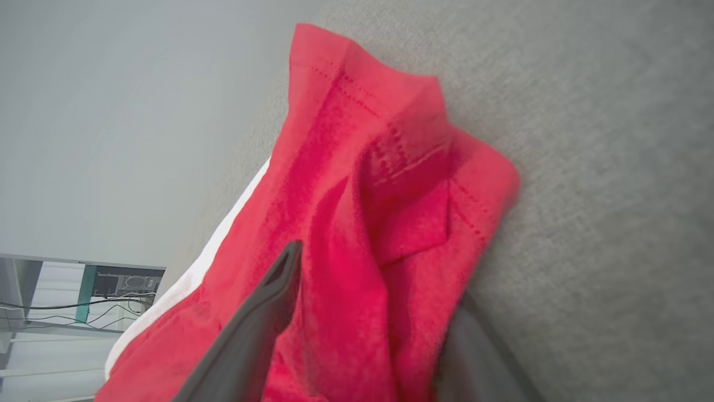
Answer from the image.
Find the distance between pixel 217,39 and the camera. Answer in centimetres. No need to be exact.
Roughly 45 centimetres from the viewpoint.
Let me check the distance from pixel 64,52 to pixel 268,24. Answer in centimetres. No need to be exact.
It's about 32 centimetres.
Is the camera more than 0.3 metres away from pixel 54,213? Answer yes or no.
yes
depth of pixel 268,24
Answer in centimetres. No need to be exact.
About 45 centimetres from the camera.
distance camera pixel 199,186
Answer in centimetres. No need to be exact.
About 68 centimetres.
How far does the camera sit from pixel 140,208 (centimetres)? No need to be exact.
I'd say 69 centimetres.
